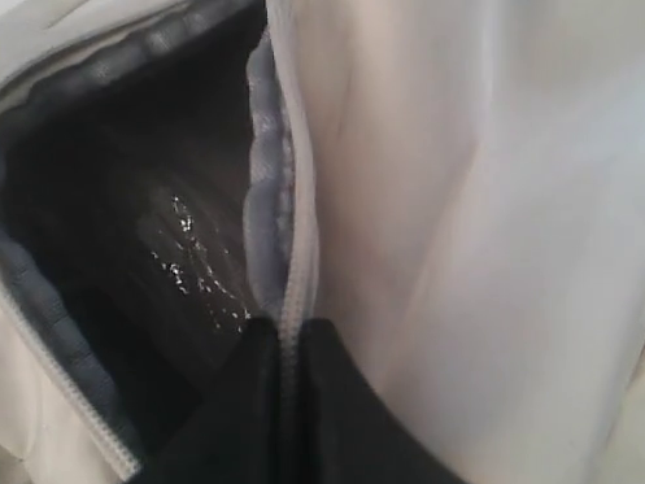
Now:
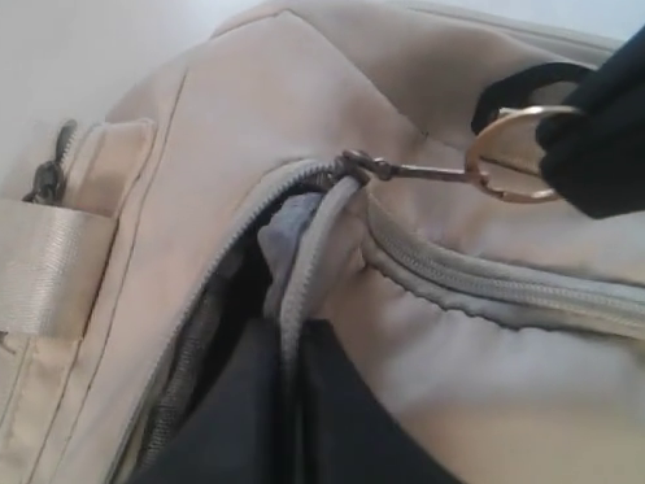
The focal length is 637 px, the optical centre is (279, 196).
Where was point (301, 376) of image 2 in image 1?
on the gripper
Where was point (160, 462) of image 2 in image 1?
on the gripper
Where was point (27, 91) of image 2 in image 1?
out of view
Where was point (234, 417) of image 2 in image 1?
on the gripper
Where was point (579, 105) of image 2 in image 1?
out of view
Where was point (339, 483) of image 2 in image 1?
on the gripper
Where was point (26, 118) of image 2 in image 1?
out of view
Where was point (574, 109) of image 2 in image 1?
out of view
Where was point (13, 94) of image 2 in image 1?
out of view
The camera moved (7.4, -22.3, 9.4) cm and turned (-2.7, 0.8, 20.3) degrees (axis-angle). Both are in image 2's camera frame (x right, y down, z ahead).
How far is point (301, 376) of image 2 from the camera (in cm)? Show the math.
Match in image 1: it moves with the camera, so can't triangulate
Depth by eye ≈ 9.8 cm
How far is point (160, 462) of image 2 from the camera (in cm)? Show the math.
Match in image 1: it moves with the camera, so can't triangulate
Depth by eye ≈ 7.3 cm
